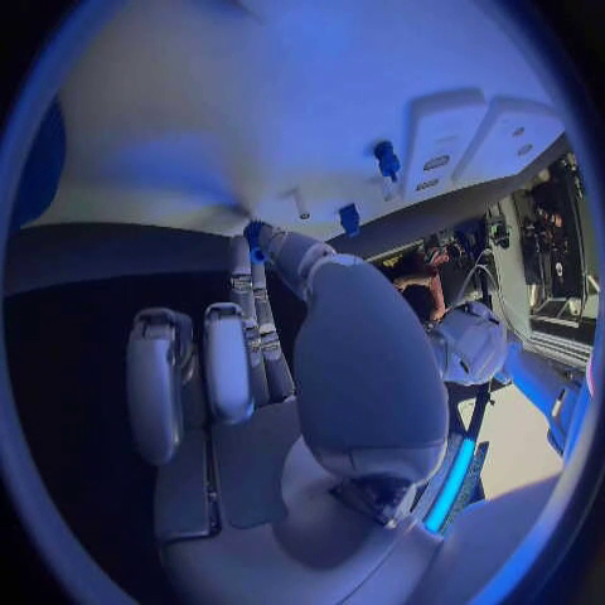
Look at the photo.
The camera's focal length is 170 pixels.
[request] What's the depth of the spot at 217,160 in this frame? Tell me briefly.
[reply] The camera depth at the spot at 217,160 is 6.9 cm.
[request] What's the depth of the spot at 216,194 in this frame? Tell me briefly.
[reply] The camera depth at the spot at 216,194 is 9.3 cm.
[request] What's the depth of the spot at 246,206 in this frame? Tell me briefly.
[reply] The camera depth at the spot at 246,206 is 11.7 cm.
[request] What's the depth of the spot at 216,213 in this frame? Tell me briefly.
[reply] The camera depth at the spot at 216,213 is 11.2 cm.
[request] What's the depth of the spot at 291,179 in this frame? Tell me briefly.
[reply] The camera depth at the spot at 291,179 is 10.5 cm.
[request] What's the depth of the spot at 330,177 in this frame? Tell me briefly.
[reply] The camera depth at the spot at 330,177 is 11.3 cm.
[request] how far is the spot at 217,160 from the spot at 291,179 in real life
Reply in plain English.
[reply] Straight-line distance, the spot at 291,179 to the spot at 217,160: 5.2 cm.
